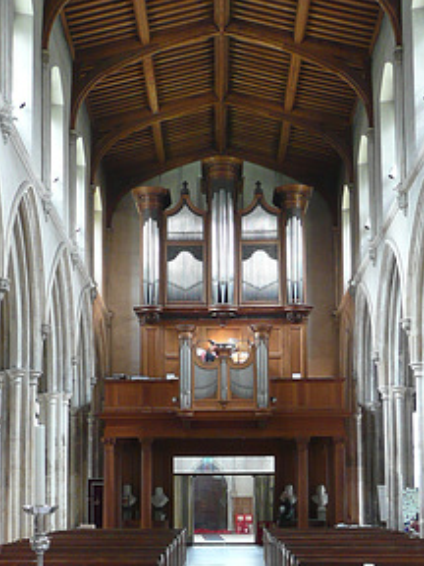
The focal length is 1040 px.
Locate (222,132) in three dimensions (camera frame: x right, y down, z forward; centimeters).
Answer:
(25, -352, 2477)

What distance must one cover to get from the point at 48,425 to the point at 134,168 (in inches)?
371

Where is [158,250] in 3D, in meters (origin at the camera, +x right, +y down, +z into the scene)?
(-1.29, -0.76, 24.78)

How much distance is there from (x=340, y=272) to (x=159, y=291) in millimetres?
4486

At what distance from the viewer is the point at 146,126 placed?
23.8m

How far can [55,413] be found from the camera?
1884 centimetres

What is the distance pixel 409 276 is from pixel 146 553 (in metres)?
6.76

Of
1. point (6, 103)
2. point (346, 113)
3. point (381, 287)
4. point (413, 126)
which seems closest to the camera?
point (6, 103)

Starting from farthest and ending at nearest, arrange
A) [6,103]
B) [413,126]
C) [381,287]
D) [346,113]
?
[346,113]
[381,287]
[413,126]
[6,103]

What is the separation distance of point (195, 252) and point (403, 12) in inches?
382

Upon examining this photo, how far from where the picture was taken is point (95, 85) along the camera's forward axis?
20.0 m

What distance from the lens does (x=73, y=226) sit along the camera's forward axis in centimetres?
2007

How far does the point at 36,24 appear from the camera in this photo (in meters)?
16.0

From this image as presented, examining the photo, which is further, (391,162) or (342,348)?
(342,348)

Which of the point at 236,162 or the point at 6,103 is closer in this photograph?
the point at 6,103

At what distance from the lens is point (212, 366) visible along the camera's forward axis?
860 inches

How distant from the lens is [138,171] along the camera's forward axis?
2644cm

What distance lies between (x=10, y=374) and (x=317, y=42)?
8858 millimetres

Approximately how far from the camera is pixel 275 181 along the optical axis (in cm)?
2677

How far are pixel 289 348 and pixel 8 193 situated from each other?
1190 centimetres

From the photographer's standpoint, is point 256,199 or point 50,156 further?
point 256,199

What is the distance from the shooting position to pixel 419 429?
1612 cm

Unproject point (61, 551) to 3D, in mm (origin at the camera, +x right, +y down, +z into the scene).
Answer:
(-1734, 3091, 11715)
